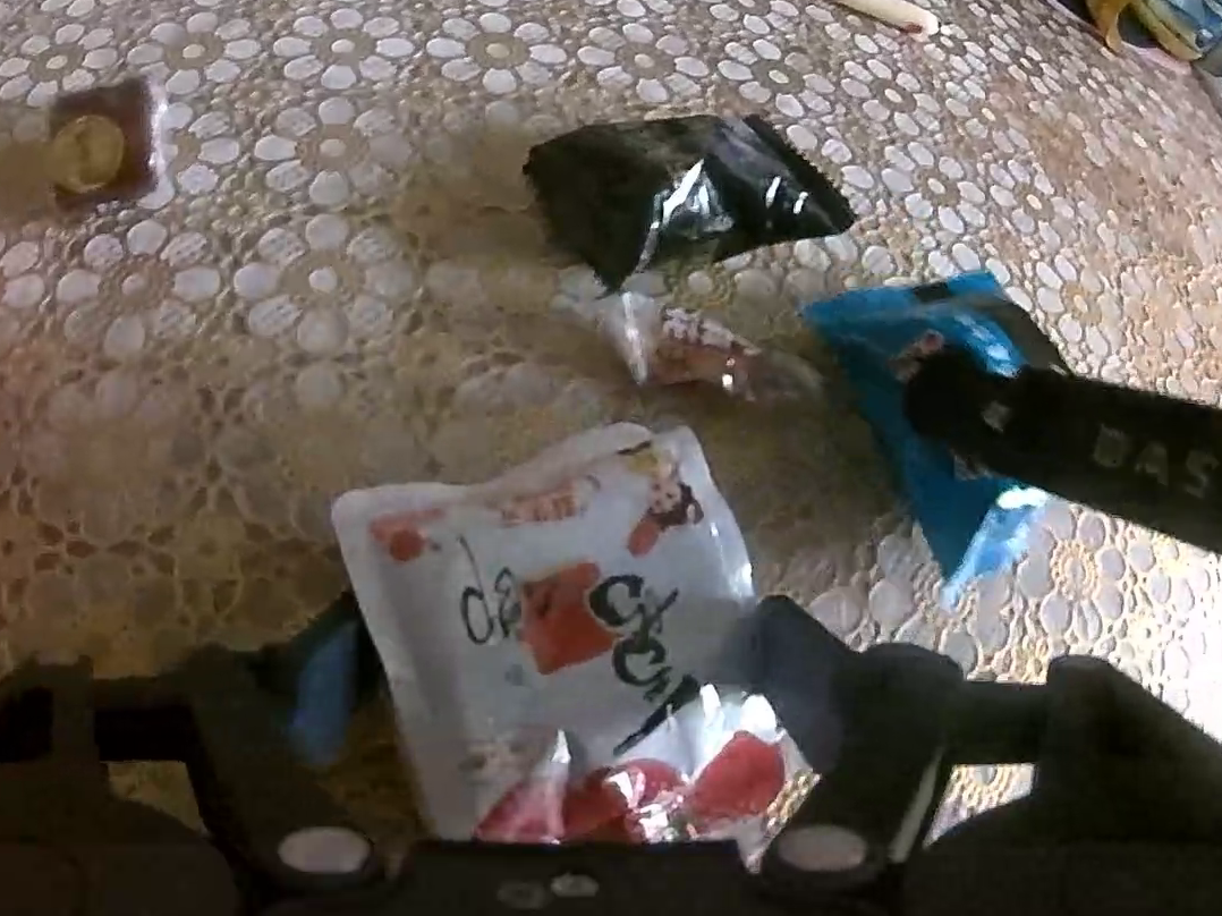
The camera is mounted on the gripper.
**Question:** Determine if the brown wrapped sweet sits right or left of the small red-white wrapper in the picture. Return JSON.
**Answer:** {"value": "left"}

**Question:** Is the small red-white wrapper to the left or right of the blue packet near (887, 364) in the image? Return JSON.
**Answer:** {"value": "left"}

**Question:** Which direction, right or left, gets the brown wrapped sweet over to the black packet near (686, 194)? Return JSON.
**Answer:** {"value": "right"}

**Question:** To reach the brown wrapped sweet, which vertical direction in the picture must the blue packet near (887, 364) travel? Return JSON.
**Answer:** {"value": "up"}

